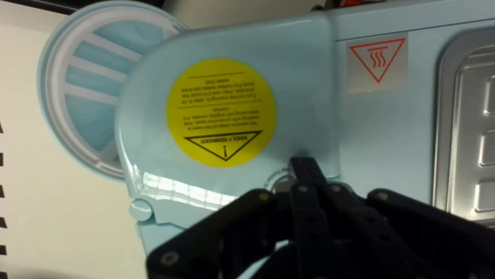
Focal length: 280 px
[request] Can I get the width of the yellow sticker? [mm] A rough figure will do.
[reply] around 64 mm
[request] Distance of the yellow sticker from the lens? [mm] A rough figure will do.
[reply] around 164 mm
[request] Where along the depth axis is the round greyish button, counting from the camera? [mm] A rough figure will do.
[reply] around 174 mm
